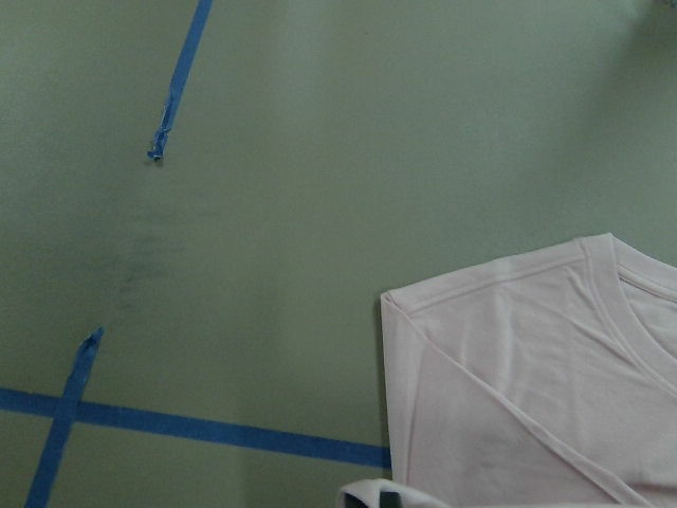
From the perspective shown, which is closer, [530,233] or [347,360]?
[347,360]

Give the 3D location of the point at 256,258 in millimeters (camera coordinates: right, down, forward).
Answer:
(-43, 1, 256)

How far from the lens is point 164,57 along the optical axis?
0.983ft

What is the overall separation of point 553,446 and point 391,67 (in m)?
0.236

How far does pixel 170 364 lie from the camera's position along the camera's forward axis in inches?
9.14

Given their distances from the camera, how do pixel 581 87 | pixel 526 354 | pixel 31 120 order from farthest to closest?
pixel 581 87
pixel 31 120
pixel 526 354

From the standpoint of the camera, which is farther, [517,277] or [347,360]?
[517,277]

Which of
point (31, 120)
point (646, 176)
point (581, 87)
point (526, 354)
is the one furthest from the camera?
point (581, 87)

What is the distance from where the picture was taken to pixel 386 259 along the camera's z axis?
26.4cm

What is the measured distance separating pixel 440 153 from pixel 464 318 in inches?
3.97

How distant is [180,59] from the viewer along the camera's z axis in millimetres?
300

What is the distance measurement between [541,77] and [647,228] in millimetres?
118

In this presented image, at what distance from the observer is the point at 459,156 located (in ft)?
0.966

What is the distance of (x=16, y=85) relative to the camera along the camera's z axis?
28.2 centimetres

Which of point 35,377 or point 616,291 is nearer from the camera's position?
point 35,377

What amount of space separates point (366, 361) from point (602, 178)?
0.186 m

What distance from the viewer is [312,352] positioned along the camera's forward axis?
24.1 cm

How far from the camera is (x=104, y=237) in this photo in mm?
253

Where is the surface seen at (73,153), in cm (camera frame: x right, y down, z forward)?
(-14.5, -5.6, 26.9)

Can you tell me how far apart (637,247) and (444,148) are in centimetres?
12.4

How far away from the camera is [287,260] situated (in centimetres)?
25.8

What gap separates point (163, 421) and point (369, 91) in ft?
0.719

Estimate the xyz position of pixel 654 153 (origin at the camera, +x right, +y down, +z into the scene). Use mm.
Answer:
(199, -65, 310)
